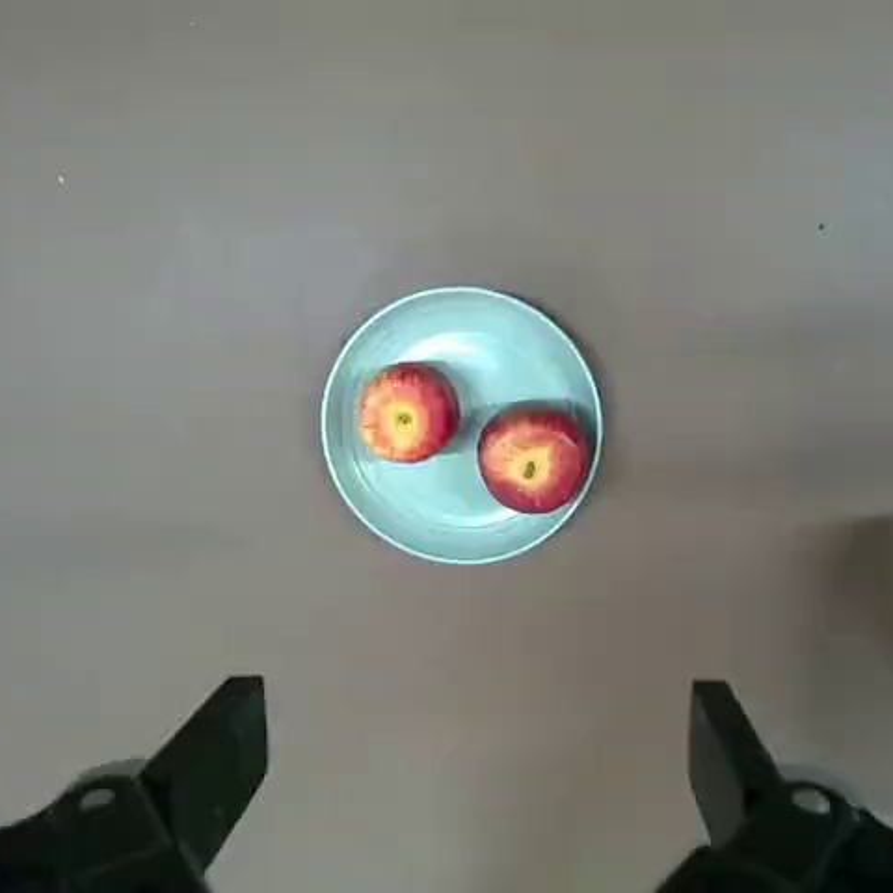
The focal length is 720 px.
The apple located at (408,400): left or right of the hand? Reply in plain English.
To bring the tool in line with the apple located at (408,400), nudge it left.

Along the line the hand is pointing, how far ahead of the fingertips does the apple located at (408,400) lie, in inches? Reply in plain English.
Along the tool axis, the apple located at (408,400) sits beyond the tool tip by 12.7 inches.

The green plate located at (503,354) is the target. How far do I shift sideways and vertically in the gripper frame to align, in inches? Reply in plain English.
The sideways and vertical offset from the gripper's axis to the green plate located at (503,354) is 0.4 inches to the left and 3.0 inches up.

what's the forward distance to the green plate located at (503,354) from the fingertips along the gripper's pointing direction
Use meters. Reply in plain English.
Projected onto the approach axis, the distance from the fingertips to the green plate located at (503,354) comes to 0.376 meters.

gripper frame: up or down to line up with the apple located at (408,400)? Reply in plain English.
To aim directly at the apple located at (408,400), the end effector must shift, in its own frame, up.

